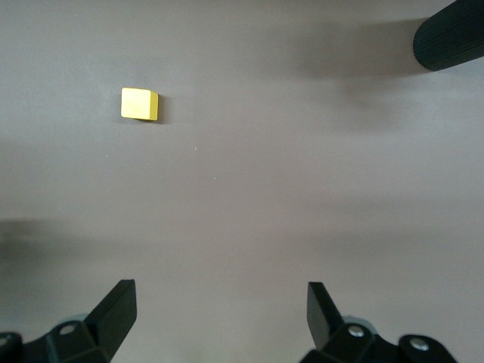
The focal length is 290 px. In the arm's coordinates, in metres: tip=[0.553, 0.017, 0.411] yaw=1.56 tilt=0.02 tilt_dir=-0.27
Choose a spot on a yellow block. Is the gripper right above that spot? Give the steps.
Yellow block: at (138, 102)
Going straight down, the gripper lands at: (237, 184)
Error right in the image ≈ -0.165 m
Error up in the image ≈ 0.152 m
Image right, in the arm's axes = (cos(yaw), sin(yaw)) = (cos(1.56), sin(1.56)) = (0.011, 1.000)
Image up, in the arm's axes = (-sin(yaw), cos(yaw)) = (-1.000, 0.011)
Move = error right × image right + error up × image up = -0.165 × (0.011, 1.000) + 0.152 × (-1.000, 0.011) = (-0.154, -0.163) m
Goal = tip + move = (0.553, 0.017) + (-0.154, -0.163) = (0.399, -0.146) m
Distance to move = √((-0.154)² + (-0.163)²) = 0.224 m
Lined up (within 0.02 m)? 0.224 ≥ 0.02, so no
